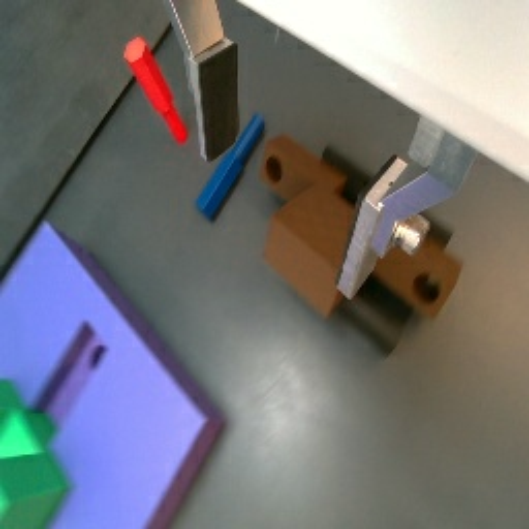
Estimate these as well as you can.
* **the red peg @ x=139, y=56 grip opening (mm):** 19
